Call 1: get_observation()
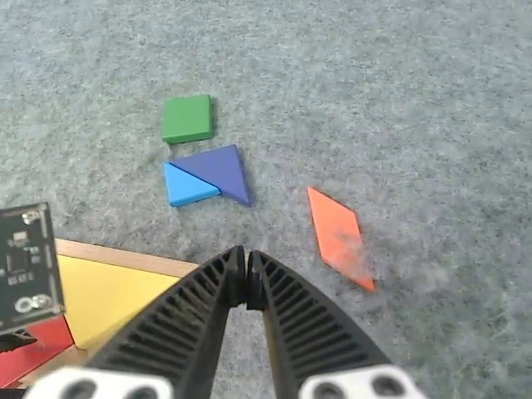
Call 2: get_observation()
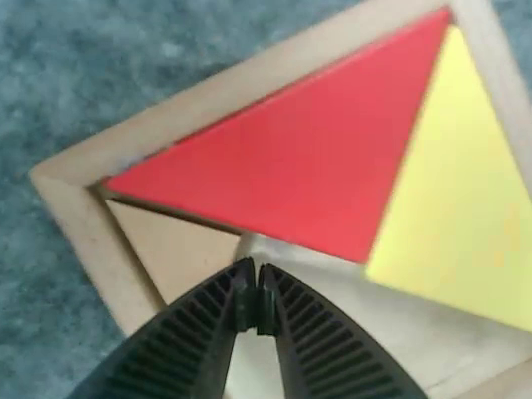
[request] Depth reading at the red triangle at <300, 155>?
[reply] approximately 118 mm
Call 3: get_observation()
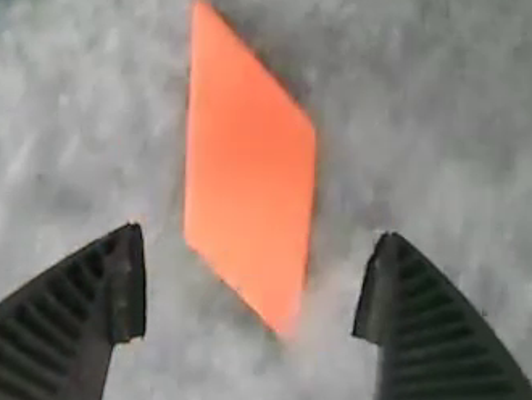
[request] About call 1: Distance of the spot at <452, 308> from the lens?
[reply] approximately 212 mm
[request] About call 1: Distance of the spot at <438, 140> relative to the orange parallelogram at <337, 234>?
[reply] approximately 102 mm
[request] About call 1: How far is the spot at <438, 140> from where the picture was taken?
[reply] approximately 259 mm
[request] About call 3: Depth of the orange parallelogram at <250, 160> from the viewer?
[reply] approximately 148 mm
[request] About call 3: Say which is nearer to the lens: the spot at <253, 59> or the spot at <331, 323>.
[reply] the spot at <253, 59>
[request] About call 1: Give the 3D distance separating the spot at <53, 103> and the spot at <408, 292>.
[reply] approximately 305 mm
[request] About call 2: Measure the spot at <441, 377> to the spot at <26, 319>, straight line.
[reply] approximately 117 mm
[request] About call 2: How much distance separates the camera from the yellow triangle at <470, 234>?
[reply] approximately 122 mm
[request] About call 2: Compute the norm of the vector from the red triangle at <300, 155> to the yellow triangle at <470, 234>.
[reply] approximately 52 mm
